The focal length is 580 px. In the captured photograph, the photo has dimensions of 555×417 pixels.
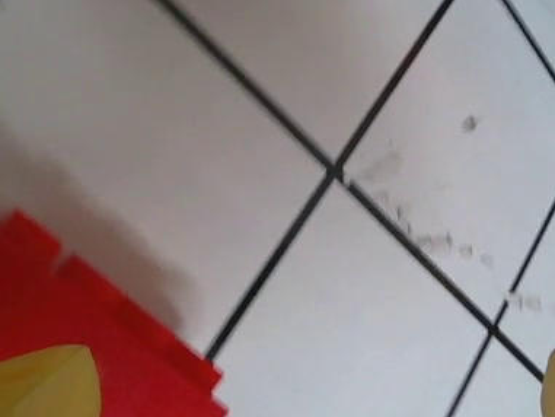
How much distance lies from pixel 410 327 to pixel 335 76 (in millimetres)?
90

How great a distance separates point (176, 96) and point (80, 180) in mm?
32

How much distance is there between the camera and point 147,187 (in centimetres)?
15.0

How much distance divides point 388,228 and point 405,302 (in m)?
0.028

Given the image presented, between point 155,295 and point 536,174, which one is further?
point 536,174

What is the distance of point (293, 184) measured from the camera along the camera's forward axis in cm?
17.2

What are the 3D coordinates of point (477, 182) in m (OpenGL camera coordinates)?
(0.075, 0.010, -0.211)

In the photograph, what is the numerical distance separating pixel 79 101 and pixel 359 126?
3.33 inches

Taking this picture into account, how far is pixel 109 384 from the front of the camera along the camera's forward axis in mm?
123

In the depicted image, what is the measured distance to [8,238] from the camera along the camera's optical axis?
114 millimetres

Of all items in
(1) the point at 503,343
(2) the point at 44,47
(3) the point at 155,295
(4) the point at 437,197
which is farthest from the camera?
(1) the point at 503,343

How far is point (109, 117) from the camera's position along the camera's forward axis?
0.143 m

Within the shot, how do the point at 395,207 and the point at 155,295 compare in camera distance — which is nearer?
the point at 155,295

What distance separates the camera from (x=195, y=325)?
0.527ft

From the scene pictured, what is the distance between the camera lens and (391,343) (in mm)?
197

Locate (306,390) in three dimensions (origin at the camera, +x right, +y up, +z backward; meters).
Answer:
(0.009, -0.055, -0.181)

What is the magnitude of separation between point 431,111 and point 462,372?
0.323 ft

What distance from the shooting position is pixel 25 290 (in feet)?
0.375

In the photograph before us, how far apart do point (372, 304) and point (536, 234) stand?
8.9 cm

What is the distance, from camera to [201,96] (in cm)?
15.4

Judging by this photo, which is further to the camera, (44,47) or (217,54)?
(217,54)

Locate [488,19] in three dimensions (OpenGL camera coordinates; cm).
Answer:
(7.9, 7.1, -20.7)

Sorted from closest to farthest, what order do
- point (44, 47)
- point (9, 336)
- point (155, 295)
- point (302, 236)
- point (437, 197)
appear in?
1. point (9, 336)
2. point (44, 47)
3. point (155, 295)
4. point (302, 236)
5. point (437, 197)
